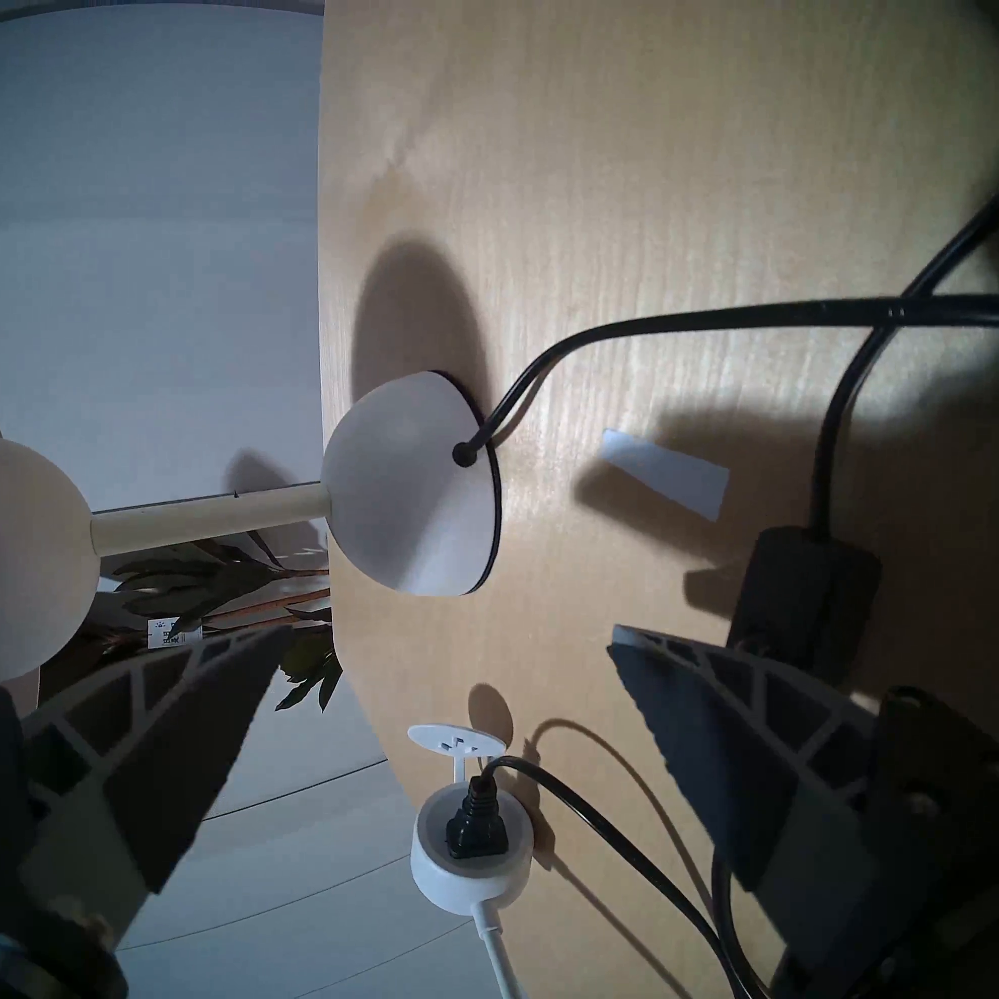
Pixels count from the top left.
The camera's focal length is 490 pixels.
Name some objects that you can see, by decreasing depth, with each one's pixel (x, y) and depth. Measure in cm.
green potted plant: [192, 591]; 120.8 cm
white paper piece: [158, 629]; 113.5 cm
white power socket: [459, 743]; 24.0 cm
black power plug: [478, 829]; 20.5 cm
black cable: [596, 821]; 15.0 cm
white paper piece: [698, 485]; 12.8 cm
black power plug: [804, 600]; 8.8 cm

